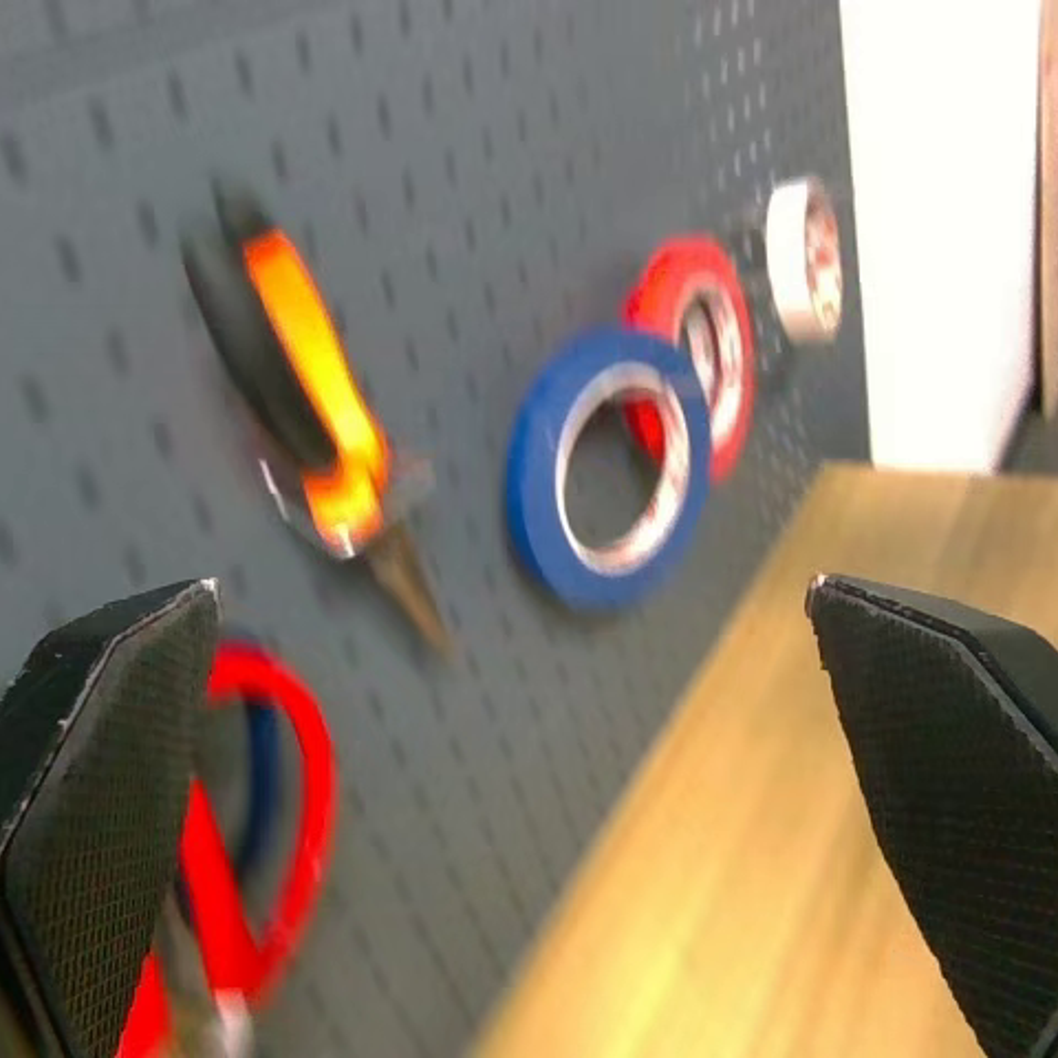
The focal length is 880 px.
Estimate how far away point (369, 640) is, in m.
0.287
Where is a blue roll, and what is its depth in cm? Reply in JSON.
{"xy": [605, 364], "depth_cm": 34.6}
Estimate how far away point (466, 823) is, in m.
0.349
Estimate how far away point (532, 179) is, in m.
0.328
